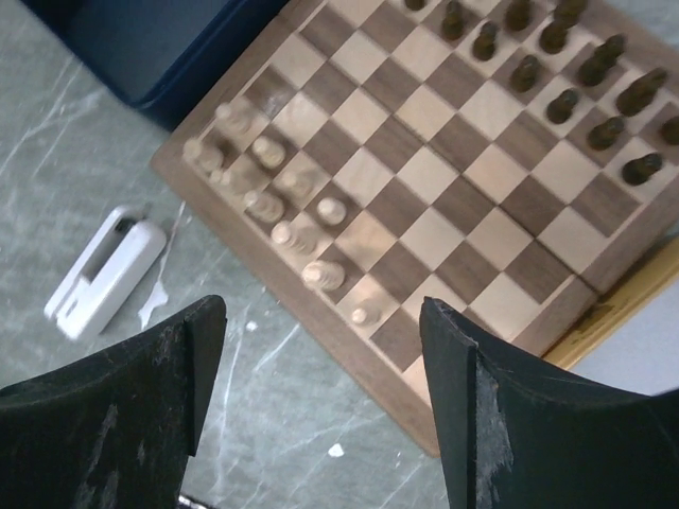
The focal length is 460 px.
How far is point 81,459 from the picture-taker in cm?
6.8

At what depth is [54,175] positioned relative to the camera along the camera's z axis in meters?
0.381

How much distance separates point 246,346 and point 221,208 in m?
0.103

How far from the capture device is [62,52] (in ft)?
1.281

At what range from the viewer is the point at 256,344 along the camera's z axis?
0.339 metres

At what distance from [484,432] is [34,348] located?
40.0 centimetres

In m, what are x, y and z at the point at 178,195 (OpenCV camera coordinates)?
(-0.117, -0.043, 0.333)

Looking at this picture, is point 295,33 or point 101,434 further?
point 295,33

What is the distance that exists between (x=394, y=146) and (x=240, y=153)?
0.109 meters

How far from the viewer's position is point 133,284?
0.350 m

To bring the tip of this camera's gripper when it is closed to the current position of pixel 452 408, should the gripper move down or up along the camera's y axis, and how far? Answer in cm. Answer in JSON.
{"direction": "down", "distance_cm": 1.8}

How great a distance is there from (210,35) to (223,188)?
10.1cm

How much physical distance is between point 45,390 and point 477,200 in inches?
10.46

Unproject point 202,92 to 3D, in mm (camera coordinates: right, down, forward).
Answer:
(-101, -118, 334)

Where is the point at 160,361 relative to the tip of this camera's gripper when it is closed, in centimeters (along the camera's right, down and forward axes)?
(-3.2, 0.5, -5.1)

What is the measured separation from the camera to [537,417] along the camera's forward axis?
0.062 metres

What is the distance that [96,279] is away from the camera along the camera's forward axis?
0.335 metres

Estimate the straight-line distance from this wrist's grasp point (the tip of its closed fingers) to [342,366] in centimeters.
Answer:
16.4

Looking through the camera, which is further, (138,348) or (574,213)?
(574,213)

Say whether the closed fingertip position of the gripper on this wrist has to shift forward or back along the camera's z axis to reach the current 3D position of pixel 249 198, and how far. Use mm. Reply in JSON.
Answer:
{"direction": "forward", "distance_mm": 128}

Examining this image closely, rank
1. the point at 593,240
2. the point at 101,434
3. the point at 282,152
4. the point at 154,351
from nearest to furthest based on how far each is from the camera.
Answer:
the point at 101,434
the point at 154,351
the point at 593,240
the point at 282,152

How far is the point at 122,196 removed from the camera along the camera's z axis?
0.368m

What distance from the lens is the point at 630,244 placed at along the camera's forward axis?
0.277 m

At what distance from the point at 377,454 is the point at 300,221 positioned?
0.555 feet

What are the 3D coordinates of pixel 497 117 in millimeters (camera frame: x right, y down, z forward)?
(102, -89, 297)

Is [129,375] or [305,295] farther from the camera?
[305,295]

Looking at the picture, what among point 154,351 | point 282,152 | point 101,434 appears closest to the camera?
point 101,434
